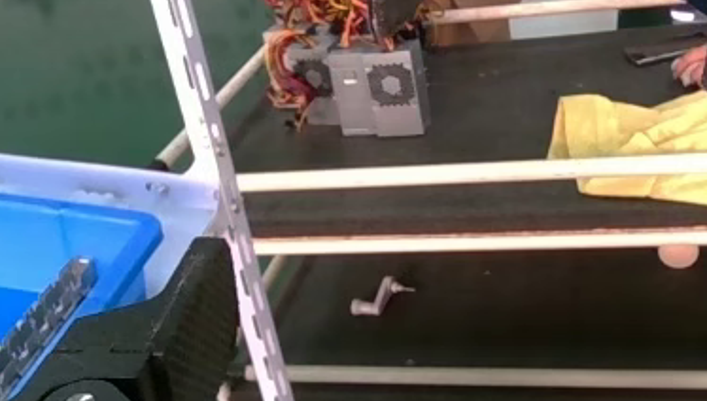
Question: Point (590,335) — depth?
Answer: 1.41 m.

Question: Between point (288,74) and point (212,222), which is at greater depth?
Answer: Point (288,74).

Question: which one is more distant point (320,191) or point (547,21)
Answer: Point (547,21).

